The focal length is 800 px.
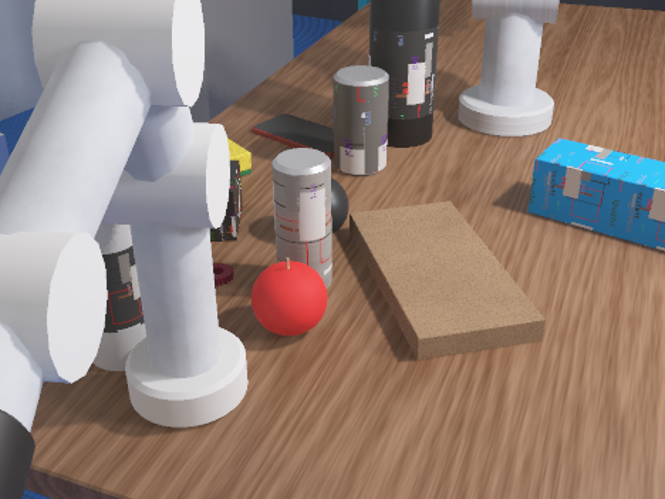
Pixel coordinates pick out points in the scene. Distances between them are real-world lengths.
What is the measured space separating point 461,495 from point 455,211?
0.371 metres

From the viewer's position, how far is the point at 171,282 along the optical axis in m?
0.568

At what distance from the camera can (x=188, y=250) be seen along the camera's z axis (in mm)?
560

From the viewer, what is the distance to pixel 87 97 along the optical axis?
414 millimetres

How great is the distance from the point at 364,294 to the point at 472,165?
0.322 m

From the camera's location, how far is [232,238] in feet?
2.804

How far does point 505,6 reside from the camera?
1020mm

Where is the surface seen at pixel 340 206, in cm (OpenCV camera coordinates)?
(0.8, -4.4, 83.1)

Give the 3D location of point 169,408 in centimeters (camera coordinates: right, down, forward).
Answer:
(-12.2, 11.9, 60.2)

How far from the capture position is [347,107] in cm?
94.4

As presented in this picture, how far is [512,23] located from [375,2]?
18.5 centimetres

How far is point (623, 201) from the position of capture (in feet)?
2.748

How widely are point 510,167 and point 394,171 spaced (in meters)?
0.146

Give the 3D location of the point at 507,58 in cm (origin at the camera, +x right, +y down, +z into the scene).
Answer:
(23.1, -25.1, 105.9)

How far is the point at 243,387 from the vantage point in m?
0.638

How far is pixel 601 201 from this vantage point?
0.851 m
